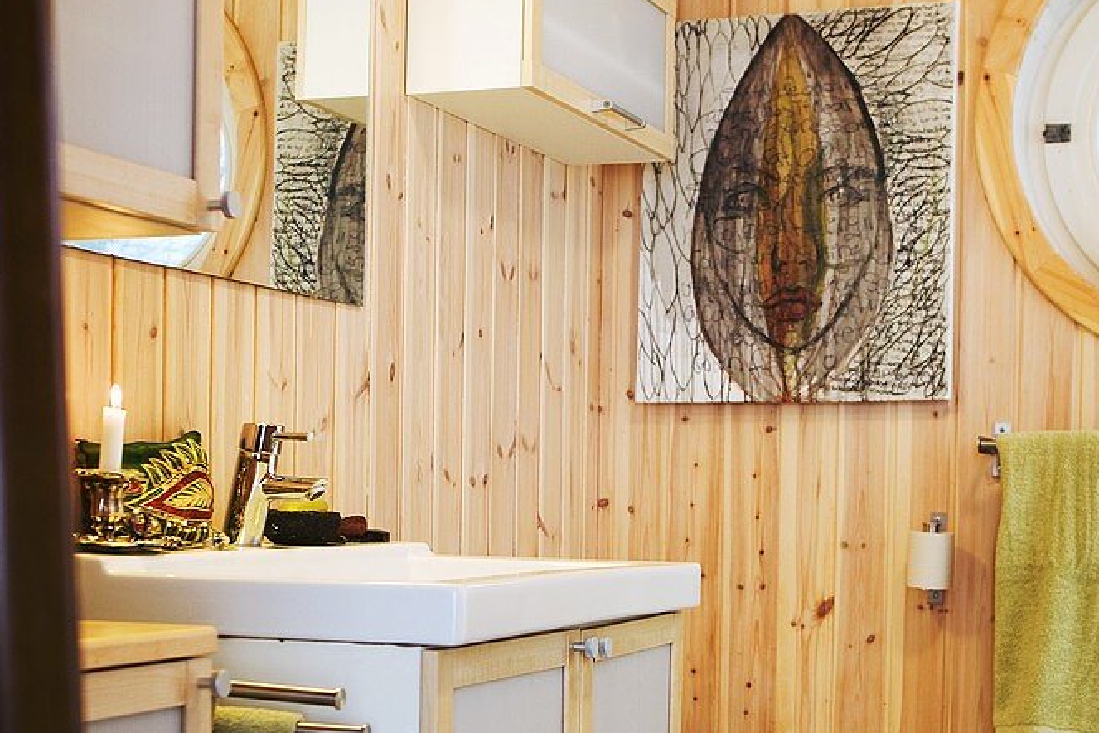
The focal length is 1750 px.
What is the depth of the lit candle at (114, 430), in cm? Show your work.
Opposite edges: (116, 384), (111, 475)
Actual span ≈ 10.2 cm
Span in the image = √((116 − 111)² + (475 − 384)²) = 91 px
Depth = focal length × actual span / span in the image = 1750 × 10.2 / 91 = 196.2 cm
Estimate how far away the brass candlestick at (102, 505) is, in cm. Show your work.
Opposite edges: (99, 470), (100, 549)
Actual span ≈ 8.9 cm
Span in the image = √((100 − 99)² + (549 − 470)²) = 79 px
Depth = focal length × actual span / span in the image = 1750 × 8.9 / 79 = 197.2 cm
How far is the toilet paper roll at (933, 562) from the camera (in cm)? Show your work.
Opposite edges: (929, 531), (929, 593)
Actual span ≈ 11.3 cm
Span in the image = 593 − 531 = 62 px
Depth = focal length × actual span / span in the image = 1750 × 11.3 / 62 = 319.0 cm
